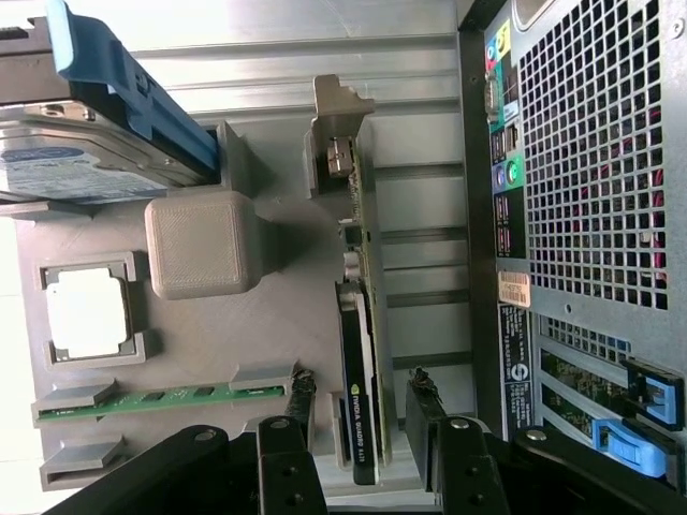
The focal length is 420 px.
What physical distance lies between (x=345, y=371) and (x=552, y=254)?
107 mm

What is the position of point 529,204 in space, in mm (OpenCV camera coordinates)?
(92, -29, 207)

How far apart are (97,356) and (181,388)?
0.05 metres

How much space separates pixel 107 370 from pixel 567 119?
0.28 metres

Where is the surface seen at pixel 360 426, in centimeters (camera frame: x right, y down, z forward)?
(0.8, 7.3, 18.7)

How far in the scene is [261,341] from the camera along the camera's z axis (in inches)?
10.21

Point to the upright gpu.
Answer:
(360, 354)

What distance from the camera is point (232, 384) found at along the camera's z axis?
0.773 feet

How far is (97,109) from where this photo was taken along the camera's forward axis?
112 millimetres

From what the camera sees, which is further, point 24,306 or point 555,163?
point 24,306

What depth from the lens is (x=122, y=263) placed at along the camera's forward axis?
0.24 metres

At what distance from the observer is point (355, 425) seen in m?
0.19

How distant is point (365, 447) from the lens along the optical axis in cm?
18.8

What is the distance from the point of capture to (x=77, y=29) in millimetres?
97

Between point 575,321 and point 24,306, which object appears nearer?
point 575,321

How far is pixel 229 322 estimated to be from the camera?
258mm

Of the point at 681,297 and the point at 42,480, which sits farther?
the point at 42,480

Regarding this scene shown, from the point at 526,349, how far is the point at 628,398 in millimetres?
110
